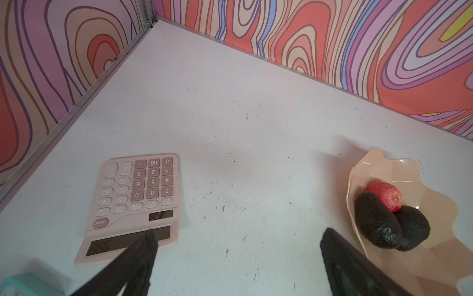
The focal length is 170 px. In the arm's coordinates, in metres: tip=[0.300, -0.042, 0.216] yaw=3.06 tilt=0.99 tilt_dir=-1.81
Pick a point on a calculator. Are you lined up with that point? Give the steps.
Calculator: pixel (135, 205)
Going straight down, the gripper lands at: (206, 242)
Error right in the image ≈ -0.111 m
Error up in the image ≈ 0.047 m
Image right, in the arm's axes = (cos(yaw), sin(yaw)) = (cos(3.06), sin(3.06)) = (-0.997, 0.082)
Image up, in the arm's axes = (-sin(yaw), cos(yaw)) = (-0.082, -0.997)
Move = error right * image right + error up * image up = -0.111 * (-0.997, 0.082) + 0.047 * (-0.082, -0.997) = (0.107, -0.056) m
New position = tip + move = (0.300, -0.042) + (0.107, -0.056) = (0.407, -0.098) m
Distance to move = sqrt(0.107^2 + (-0.056)^2) = 0.121 m
Lined up (within 0.02 m)? 0.121 >= 0.02, so no
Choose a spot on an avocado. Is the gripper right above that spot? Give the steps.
Avocado: pixel (377, 221)
Going straight down, the gripper lands at: (206, 242)
Error right in the image ≈ 0.287 m
Error up in the image ≈ 0.027 m
Image right, in the arm's axes = (cos(yaw), sin(yaw)) = (cos(3.06), sin(3.06)) = (-0.997, 0.082)
Image up, in the arm's axes = (-sin(yaw), cos(yaw)) = (-0.082, -0.997)
Move = error right * image right + error up * image up = 0.287 * (-0.997, 0.082) + 0.027 * (-0.082, -0.997) = (-0.288, -0.003) m
New position = tip + move = (0.300, -0.042) + (-0.288, -0.003) = (0.012, -0.045) m
Distance to move = sqrt((-0.288)^2 + (-0.003)^2) = 0.288 m
Lined up (within 0.02 m)? 0.288 >= 0.02, so no
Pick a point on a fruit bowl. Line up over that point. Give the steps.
Fruit bowl: pixel (427, 269)
Going straight down, the gripper lands at: (206, 242)
Error right in the image ≈ 0.397 m
Error up in the image ≈ -0.045 m
Image right, in the arm's axes = (cos(yaw), sin(yaw)) = (cos(3.06), sin(3.06)) = (-0.997, 0.082)
Image up, in the arm's axes = (-sin(yaw), cos(yaw)) = (-0.082, -0.997)
Move = error right * image right + error up * image up = 0.397 * (-0.997, 0.082) + (-0.045) * (-0.082, -0.997) = (-0.392, 0.077) m
New position = tip + move = (0.300, -0.042) + (-0.392, 0.077) = (-0.092, 0.035) m
Distance to move = sqrt((-0.392)^2 + 0.077^2) = 0.399 m
Lined up already (within 0.02 m)? 0.399 >= 0.02, so no
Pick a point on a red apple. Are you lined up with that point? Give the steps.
Red apple: pixel (388, 193)
Going straight down, the gripper lands at: (206, 242)
Error right in the image ≈ 0.341 m
Error up in the image ≈ 0.075 m
Image right, in the arm's axes = (cos(yaw), sin(yaw)) = (cos(3.06), sin(3.06)) = (-0.997, 0.082)
Image up, in the arm's axes = (-sin(yaw), cos(yaw)) = (-0.082, -0.997)
Move = error right * image right + error up * image up = 0.341 * (-0.997, 0.082) + 0.075 * (-0.082, -0.997) = (-0.346, -0.047) m
New position = tip + move = (0.300, -0.042) + (-0.346, -0.047) = (-0.046, -0.089) m
Distance to move = sqrt((-0.346)^2 + (-0.047)^2) = 0.349 m
Lined up (within 0.02 m)? 0.349 >= 0.02, so no
